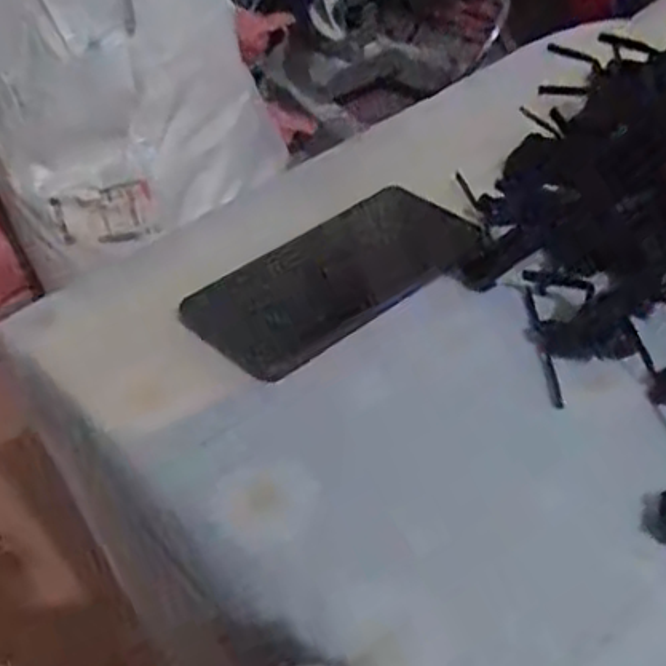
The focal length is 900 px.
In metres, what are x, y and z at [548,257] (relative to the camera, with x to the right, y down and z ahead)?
(0.119, -0.042, 0.495)

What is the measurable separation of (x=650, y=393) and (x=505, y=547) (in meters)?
0.12

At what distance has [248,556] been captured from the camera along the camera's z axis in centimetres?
36.8

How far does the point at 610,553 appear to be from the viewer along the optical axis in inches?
14.43

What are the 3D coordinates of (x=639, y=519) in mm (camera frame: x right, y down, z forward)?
(130, 79, 378)

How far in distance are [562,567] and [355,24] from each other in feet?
4.43

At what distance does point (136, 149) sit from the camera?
984 millimetres

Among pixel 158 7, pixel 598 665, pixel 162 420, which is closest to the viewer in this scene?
pixel 598 665

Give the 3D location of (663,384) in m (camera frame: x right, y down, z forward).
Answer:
(0.159, 0.025, 0.428)

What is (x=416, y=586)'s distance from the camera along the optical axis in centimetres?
35.5

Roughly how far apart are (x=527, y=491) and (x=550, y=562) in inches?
1.38

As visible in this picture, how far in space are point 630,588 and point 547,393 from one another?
0.10 metres

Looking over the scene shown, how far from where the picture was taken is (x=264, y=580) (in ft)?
1.18

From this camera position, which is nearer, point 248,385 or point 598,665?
point 598,665

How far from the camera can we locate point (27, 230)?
103.7 cm

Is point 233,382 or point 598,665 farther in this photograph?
point 233,382

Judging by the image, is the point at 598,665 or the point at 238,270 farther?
the point at 238,270

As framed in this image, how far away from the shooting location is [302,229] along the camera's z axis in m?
0.52

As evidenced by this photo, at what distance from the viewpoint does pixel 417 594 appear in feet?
1.16

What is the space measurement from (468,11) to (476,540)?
142.6 centimetres

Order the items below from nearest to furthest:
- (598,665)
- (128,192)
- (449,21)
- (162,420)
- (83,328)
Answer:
(598,665)
(162,420)
(83,328)
(128,192)
(449,21)

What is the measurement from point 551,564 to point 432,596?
0.05 m

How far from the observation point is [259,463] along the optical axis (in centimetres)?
40.3
